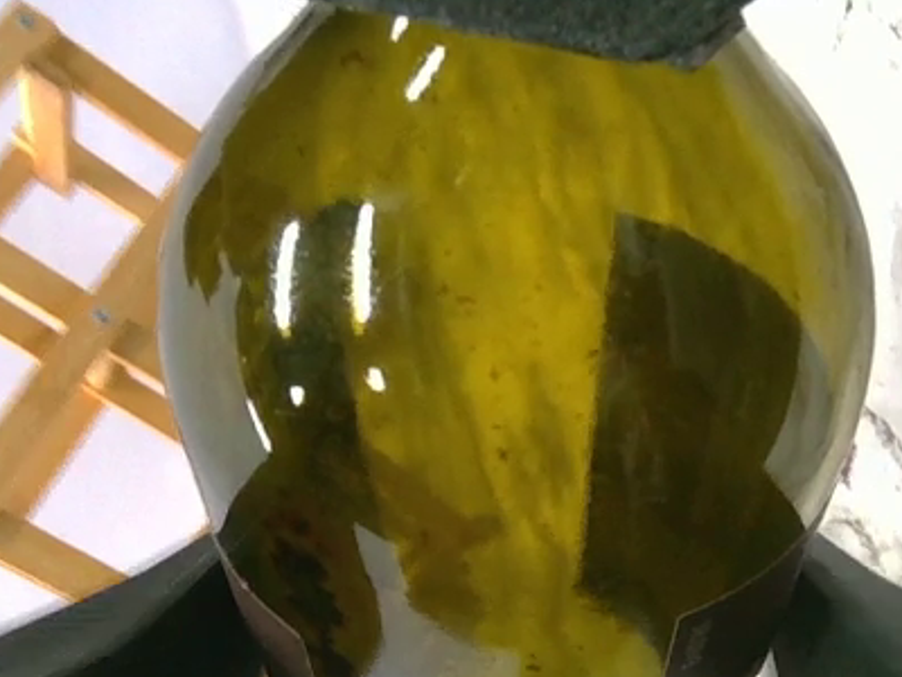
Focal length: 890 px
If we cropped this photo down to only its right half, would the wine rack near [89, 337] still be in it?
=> no
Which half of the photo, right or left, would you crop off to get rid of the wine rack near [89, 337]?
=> left
